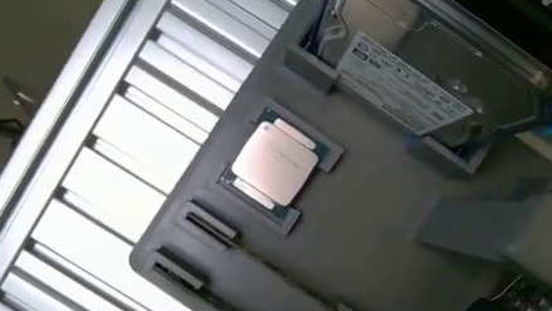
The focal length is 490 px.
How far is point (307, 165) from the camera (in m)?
0.299
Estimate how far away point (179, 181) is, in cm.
31.4
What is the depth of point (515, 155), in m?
0.313
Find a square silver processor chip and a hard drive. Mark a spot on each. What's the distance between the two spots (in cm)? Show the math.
Square silver processor chip: pixel (277, 160), depth: about 29.8 cm
Hard drive: pixel (455, 83), depth: about 20.2 cm
Gap in the image plane: about 7.3 cm
Depth gap = 29.8 - 20.2 = 9.6 cm
Total distance = sqrt(gap in the image plane^2 + depth gap^2) = sqrt(7.3^2 + 9.6^2) = 12.1 cm
